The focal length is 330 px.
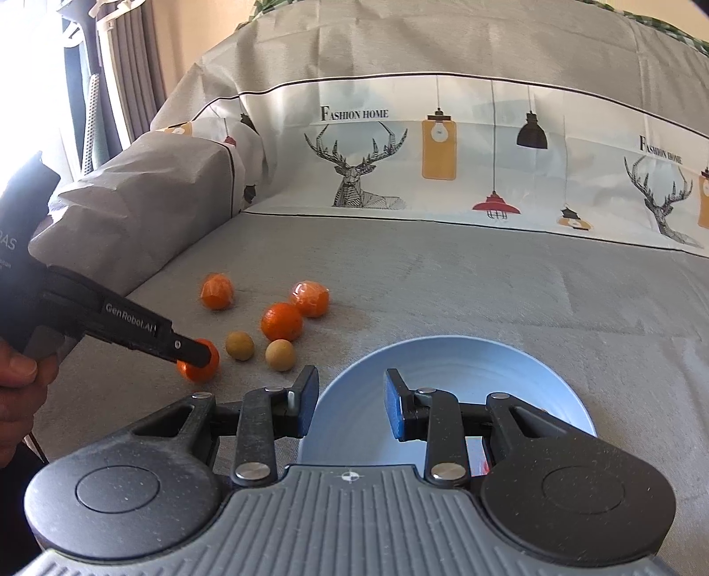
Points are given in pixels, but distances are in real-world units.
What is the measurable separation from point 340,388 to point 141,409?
18.2cm

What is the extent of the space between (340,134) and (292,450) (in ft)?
1.77

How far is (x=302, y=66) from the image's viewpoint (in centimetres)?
51.3

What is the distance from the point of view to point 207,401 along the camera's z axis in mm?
87

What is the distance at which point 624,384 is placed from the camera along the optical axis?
214 mm

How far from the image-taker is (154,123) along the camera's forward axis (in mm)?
581

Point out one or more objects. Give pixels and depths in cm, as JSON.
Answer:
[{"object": "grey seat", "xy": [510, 284], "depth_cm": 34.3}, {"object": "sofa armrest", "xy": [146, 213], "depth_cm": 35.6}, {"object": "light blue plate", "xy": [448, 368], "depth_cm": 24.9}]

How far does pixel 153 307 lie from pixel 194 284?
0.06 m

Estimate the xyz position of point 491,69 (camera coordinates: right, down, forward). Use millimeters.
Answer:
(241, -392, 433)

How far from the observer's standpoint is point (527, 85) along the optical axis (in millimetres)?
425

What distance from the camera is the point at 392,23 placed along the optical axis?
17.44 inches

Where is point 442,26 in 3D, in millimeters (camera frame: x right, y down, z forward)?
(160, -478, 423)

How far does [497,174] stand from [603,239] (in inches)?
8.35

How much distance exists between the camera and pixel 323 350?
0.29m

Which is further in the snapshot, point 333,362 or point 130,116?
point 130,116

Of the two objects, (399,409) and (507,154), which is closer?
(399,409)

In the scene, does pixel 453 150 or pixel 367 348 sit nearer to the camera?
pixel 367 348

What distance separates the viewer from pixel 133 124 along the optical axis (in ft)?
2.35
